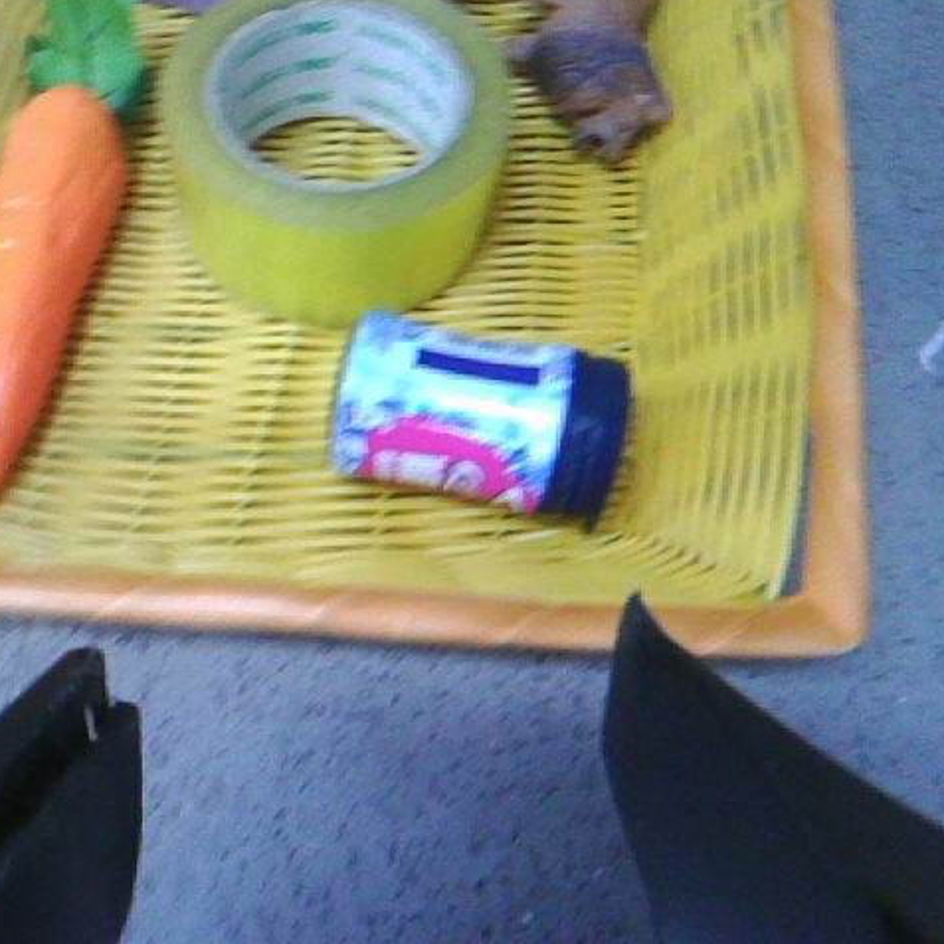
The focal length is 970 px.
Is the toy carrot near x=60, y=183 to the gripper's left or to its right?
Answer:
left
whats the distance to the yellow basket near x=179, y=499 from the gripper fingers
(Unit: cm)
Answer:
19
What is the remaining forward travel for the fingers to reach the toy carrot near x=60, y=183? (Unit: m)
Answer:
0.22
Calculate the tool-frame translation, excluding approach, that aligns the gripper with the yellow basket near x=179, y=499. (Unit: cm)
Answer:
left by 6 and down by 5
